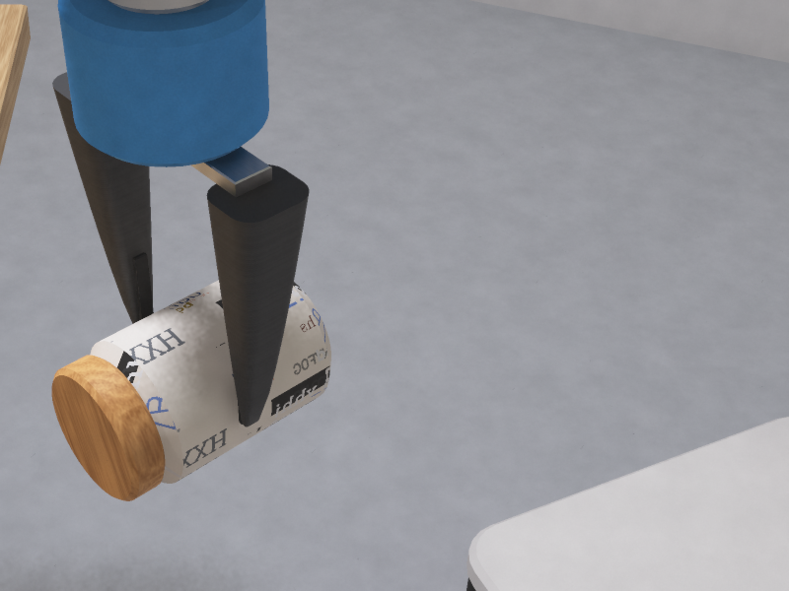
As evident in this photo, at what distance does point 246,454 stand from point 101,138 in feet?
5.006

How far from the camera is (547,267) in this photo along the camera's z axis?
7.642 ft

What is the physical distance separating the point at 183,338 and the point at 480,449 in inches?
58.58

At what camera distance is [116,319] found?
214.9cm

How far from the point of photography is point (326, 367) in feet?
1.805

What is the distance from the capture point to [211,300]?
0.536 meters

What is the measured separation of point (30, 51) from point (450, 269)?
3.420 ft

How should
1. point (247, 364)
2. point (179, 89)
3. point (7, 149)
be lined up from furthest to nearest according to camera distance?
point (7, 149) → point (247, 364) → point (179, 89)

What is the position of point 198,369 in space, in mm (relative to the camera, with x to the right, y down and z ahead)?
(-72, 28, 515)

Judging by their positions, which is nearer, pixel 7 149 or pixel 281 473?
pixel 281 473

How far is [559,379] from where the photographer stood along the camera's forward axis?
6.919ft

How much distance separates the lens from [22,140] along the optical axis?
2.523 meters

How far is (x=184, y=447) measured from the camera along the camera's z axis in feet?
1.681

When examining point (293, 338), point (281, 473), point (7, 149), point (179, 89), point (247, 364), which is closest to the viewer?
point (179, 89)

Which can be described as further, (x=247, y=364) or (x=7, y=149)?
(x=7, y=149)

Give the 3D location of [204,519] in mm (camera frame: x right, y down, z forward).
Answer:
(-251, 297, 1842)

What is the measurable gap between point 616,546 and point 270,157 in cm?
144.2

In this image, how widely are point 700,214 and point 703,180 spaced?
0.369ft

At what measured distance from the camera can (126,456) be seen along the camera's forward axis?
0.501m

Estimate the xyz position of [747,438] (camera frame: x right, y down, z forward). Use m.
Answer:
(0.345, 0.140, 1.362)

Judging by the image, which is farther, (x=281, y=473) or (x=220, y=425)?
(x=281, y=473)

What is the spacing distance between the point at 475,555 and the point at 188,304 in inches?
29.10

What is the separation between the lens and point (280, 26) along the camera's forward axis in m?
2.930
